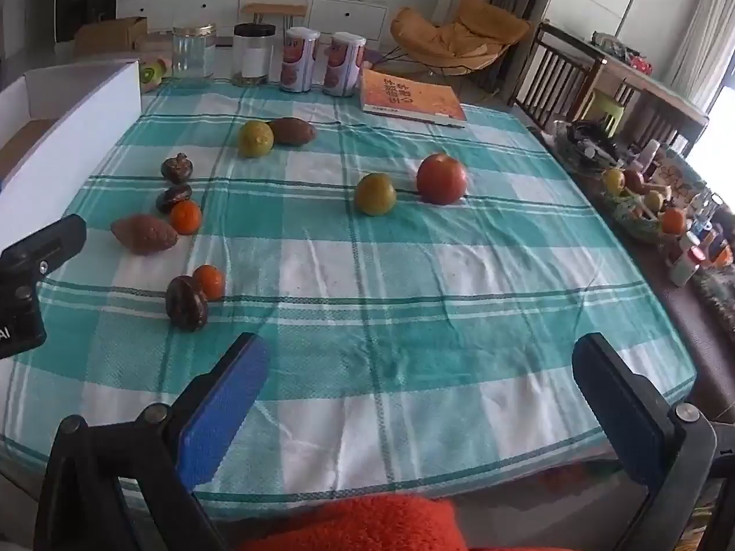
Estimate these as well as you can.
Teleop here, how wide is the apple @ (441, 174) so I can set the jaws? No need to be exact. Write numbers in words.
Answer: Seven centimetres
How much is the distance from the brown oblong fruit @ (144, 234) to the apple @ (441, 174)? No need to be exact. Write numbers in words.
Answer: Thirty-five centimetres
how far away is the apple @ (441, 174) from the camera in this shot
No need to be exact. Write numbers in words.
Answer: Forty-five centimetres
